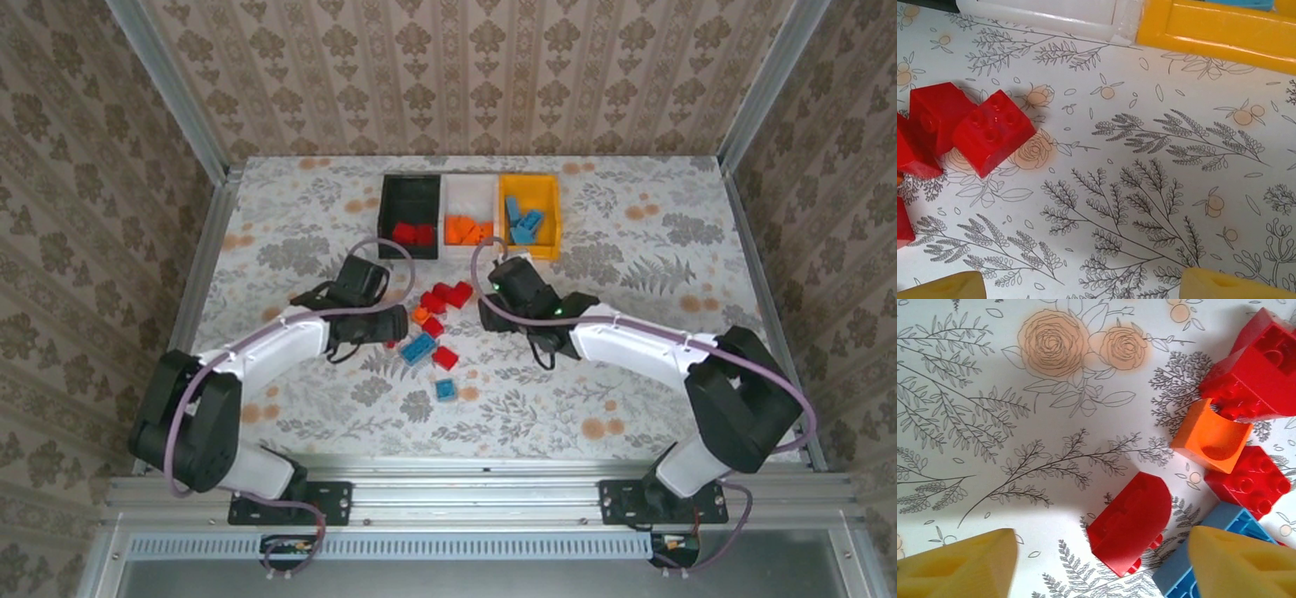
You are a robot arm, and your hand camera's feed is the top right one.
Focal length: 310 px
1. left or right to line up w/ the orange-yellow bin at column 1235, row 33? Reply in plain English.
I'm going with right.
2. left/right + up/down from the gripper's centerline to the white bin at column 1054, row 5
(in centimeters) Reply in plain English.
The move is 1.5 cm to the left and 8.2 cm up.
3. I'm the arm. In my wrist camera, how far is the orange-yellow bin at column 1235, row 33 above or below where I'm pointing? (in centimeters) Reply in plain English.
6.7 cm up in the tool frame.
